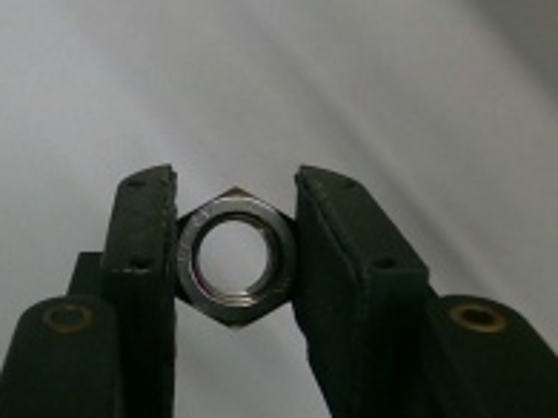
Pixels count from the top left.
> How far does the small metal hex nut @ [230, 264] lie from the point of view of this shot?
14.5 cm.
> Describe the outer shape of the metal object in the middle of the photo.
Hexagonal
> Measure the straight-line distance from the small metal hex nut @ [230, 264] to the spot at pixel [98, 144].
About 4.3 cm, straight-line.
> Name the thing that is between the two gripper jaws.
A metal nut
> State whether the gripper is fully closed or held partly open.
Partly open
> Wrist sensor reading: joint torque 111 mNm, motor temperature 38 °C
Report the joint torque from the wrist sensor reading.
111 mNm
